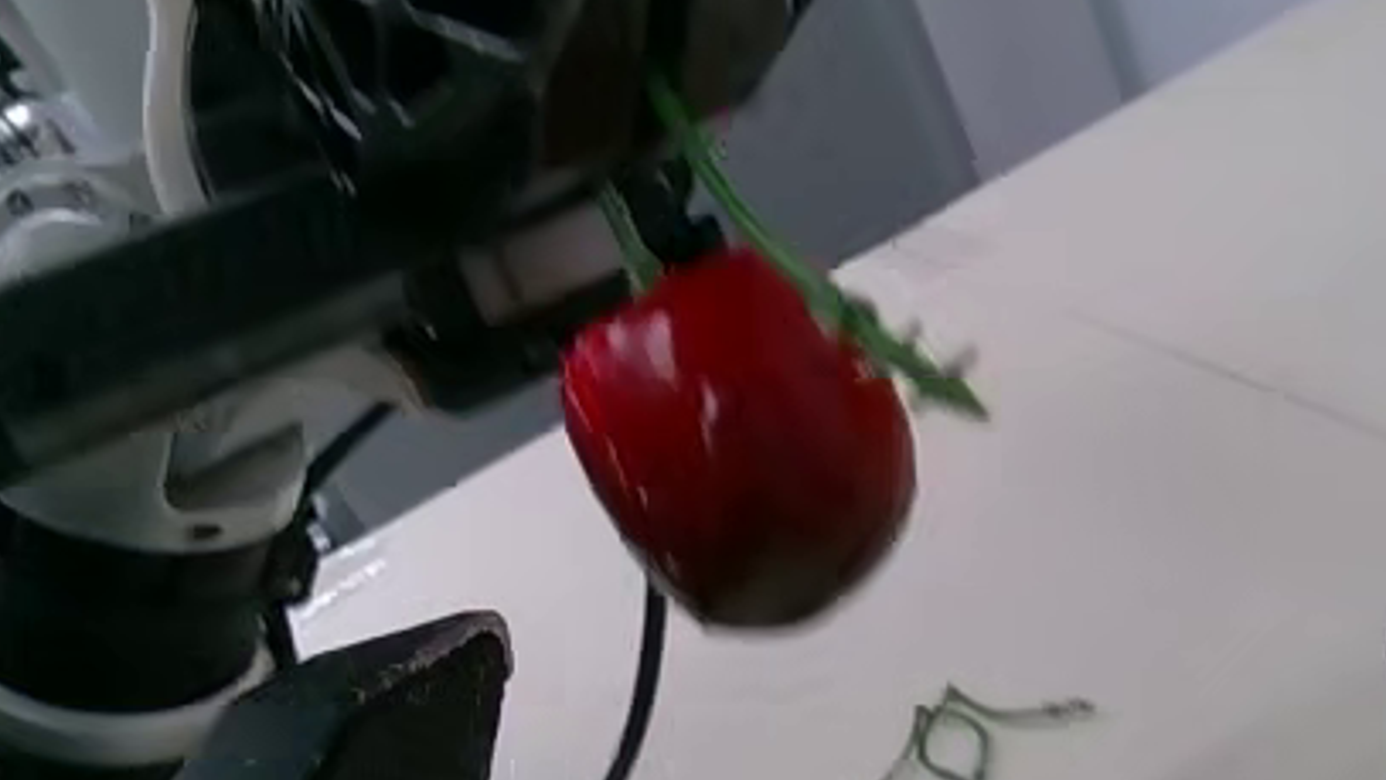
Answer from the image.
What's the actual width across the cherry at 733,458 in mm? Roughly is fine.

About 24 millimeters.

distance from camera to the cherry at 733,458 in mm? Roughly is fine.

The depth is 104 millimeters.

